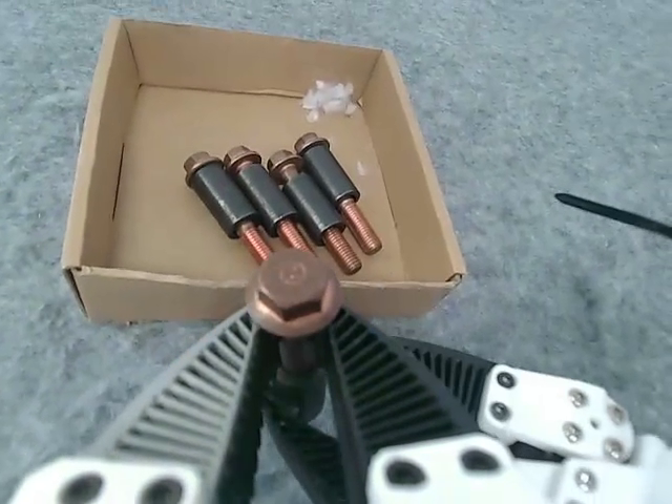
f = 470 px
Q1. Assess if the cardboard box located at (98,281) is at a larger distance from the camera than the spot at pixel (658,76). Answer yes or no.
A1. No

Q2. How far away from the viewer does the spot at pixel (45,437) sit? I need it in cm. Round it. Reply in plain English.
A2. About 17 cm from the camera.

Q3. Say the depth of the spot at pixel (608,377). I need it in cm. Round it. Reply in plain English.
A3. Approximately 24 cm.

Q4. How far is the spot at pixel (358,453) from where the picture was taken? I need it in cm. Round it. Reply in plain English.
A4. About 8 cm from the camera.

Q5. Would you say the spot at pixel (564,421) or the spot at pixel (652,321) is farther from the camera? Reply in plain English.
A5. The spot at pixel (652,321) is deeper.

Q6. Estimate the camera's range to the spot at pixel (381,187). I need it in cm. Round it. Reply in plain English.
A6. 27 cm or so.

Q7. Please estimate how far the spot at pixel (358,453) lies from the spot at pixel (45,437). I need it in cm. Round it. Reply in plain English.
A7. 14 cm or so.

